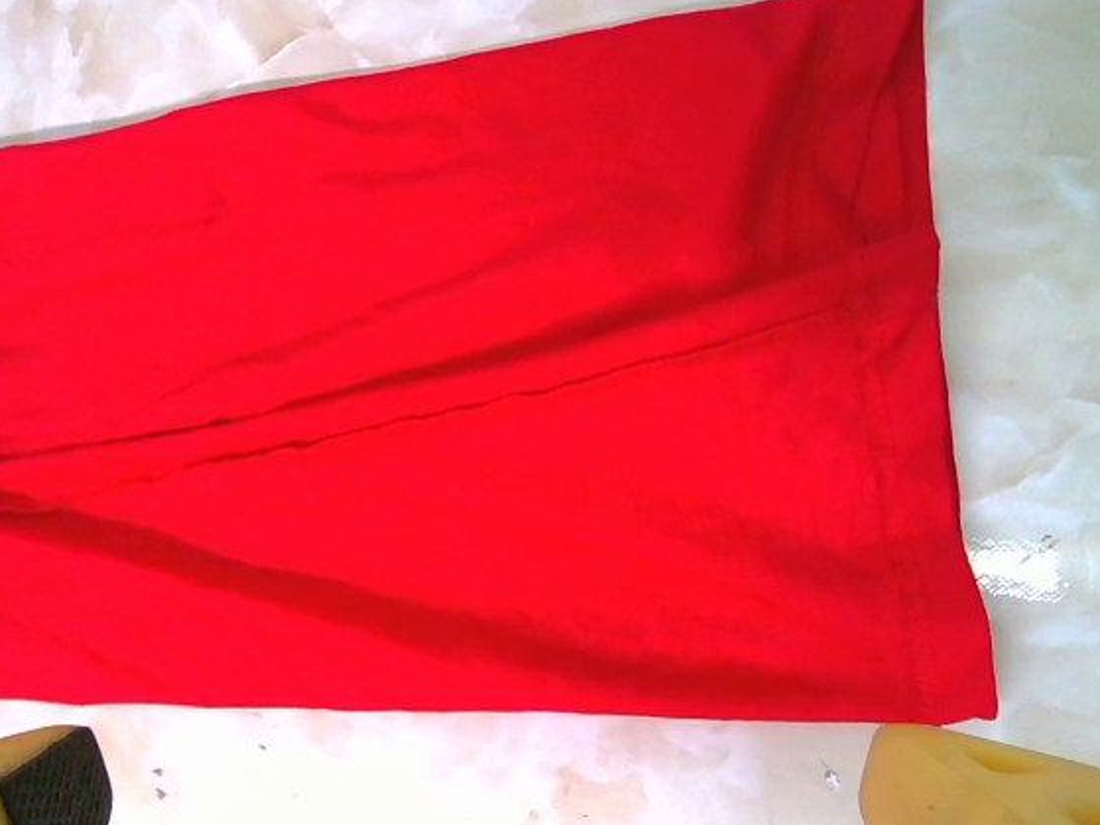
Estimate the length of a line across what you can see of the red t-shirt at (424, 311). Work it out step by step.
Real size ≈ 22.0 cm
Opposite edges: (424, 65), (424, 709)
Size in the image = 709 - 65 = 644 px
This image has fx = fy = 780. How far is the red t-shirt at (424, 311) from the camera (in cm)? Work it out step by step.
Distance from the camera = focal length · real size / size in the image = 780 · 22.0 / 644 = 26.6 cm
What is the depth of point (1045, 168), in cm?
20.8
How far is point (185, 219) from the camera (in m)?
0.292
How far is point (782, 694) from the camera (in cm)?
22.2
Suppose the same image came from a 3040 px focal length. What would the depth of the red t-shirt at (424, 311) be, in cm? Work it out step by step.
Distance from the camera = focal length · real size / size in the image = 3040 · 22.0 / 644 = 103.9 cm
